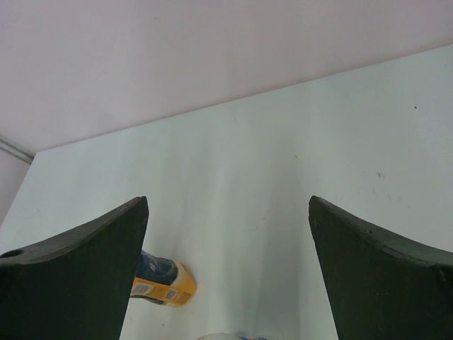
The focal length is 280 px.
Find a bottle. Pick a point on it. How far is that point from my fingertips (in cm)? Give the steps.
Where the fingertips would meet: pixel (227, 203), depth ~ 14.9 cm
Bottle: pixel (163, 280), depth ~ 37.4 cm
Ahead = object depth - fingertip depth = 37.4 - 14.9 = 22.5 cm
Right of the fingertips ~ -8.9 cm
Down from the fingertips ~ 13.0 cm
Distance = sqrt(ahead**2 + right**2 + down**2) = sqrt(22.5**2 + (-8.9)**2 + 13.0**2) = 27.5 cm
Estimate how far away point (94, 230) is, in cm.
9.7
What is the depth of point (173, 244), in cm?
50.5
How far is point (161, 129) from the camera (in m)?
0.678
